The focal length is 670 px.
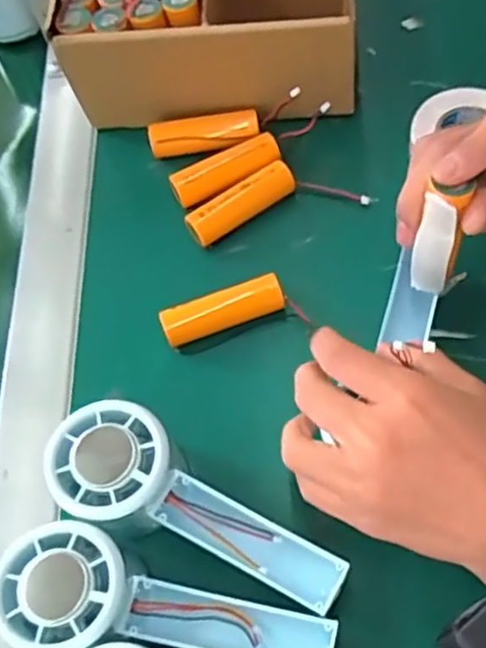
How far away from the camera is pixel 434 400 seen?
0.917 ft

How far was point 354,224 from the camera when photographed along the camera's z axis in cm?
43.0

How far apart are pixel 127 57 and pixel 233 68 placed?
0.210 feet

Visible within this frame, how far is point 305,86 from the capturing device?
0.45m

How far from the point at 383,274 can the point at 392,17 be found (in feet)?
0.70

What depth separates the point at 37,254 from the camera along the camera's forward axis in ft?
1.46

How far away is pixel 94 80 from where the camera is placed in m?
0.45

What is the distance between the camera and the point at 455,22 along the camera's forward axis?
0.51 meters

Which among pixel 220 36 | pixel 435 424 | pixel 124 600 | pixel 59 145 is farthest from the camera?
pixel 59 145

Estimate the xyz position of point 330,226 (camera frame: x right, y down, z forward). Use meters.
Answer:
(0.057, -0.061, 0.431)

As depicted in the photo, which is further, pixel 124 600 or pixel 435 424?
pixel 124 600

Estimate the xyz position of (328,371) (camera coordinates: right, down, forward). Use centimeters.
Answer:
(4.0, 2.2, 30.5)

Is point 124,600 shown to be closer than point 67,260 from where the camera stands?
Yes

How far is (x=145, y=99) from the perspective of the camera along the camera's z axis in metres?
0.47

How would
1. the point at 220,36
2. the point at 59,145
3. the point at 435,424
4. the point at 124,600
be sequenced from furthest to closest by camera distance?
1. the point at 59,145
2. the point at 220,36
3. the point at 124,600
4. the point at 435,424

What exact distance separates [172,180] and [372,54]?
0.18m

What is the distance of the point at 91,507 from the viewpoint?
0.31 m

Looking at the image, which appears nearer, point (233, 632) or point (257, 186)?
point (233, 632)

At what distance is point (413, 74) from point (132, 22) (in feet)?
0.64

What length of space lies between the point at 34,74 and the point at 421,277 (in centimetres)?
38.1

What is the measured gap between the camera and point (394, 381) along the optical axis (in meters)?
0.29

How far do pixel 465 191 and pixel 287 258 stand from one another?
0.483 feet

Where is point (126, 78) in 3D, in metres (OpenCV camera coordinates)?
(-0.071, -0.152, 0.451)
